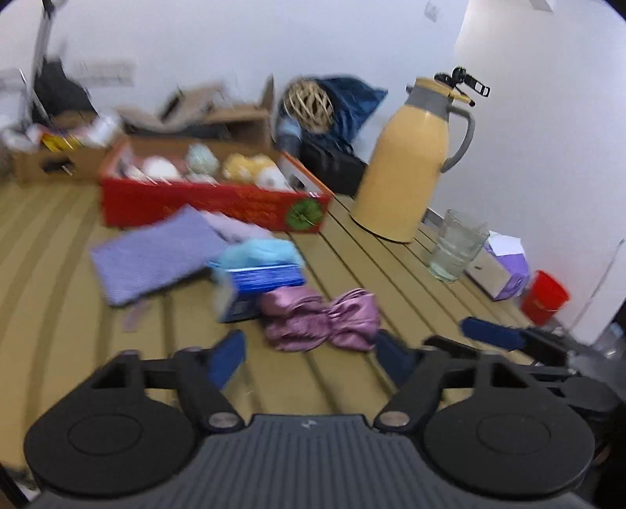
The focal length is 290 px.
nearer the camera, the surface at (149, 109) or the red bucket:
The surface at (149, 109)
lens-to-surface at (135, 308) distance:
23.3 cm
